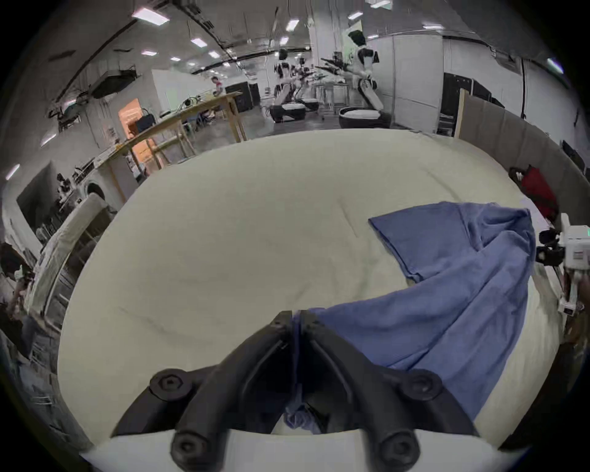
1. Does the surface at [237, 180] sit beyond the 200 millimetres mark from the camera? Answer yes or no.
Yes
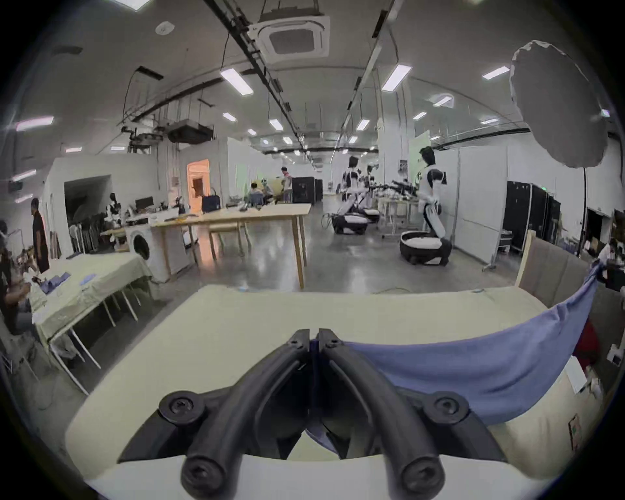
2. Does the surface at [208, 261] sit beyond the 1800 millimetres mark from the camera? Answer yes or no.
Yes
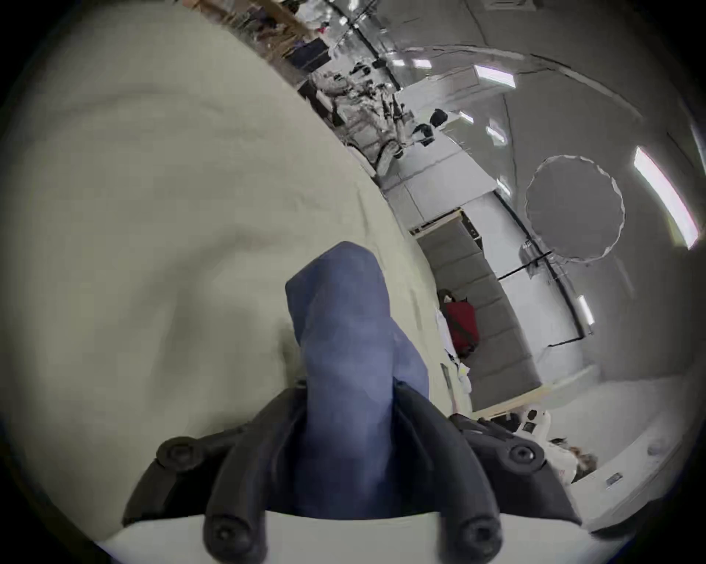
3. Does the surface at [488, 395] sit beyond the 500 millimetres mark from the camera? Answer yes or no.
Yes
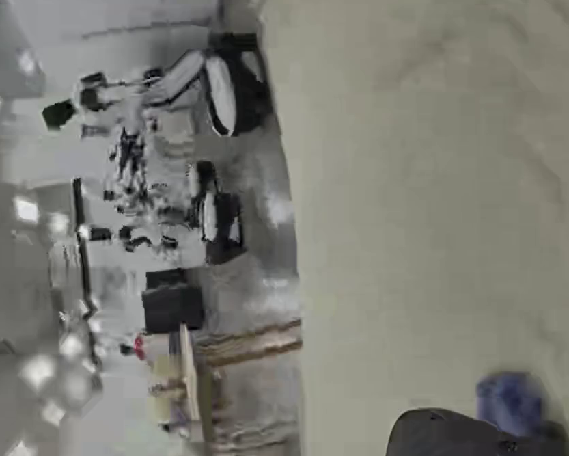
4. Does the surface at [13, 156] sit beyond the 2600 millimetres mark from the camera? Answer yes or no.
Yes
